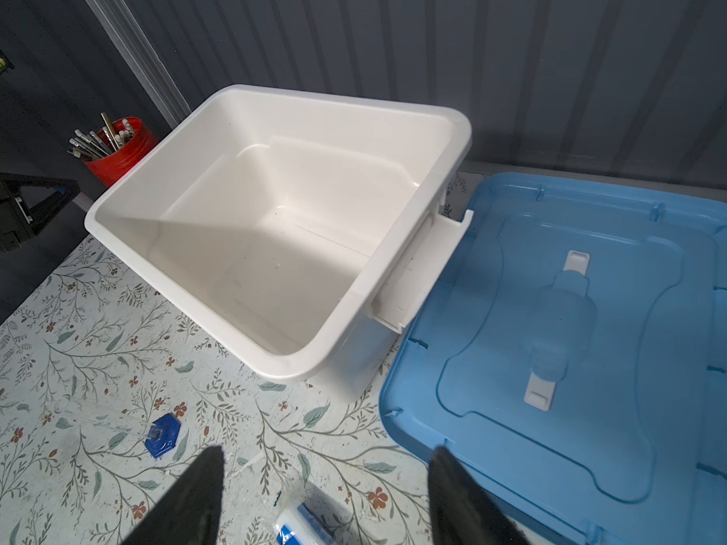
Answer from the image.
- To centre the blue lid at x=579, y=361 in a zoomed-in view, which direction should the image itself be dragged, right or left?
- Left
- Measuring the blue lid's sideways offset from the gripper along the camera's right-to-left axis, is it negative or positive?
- Negative
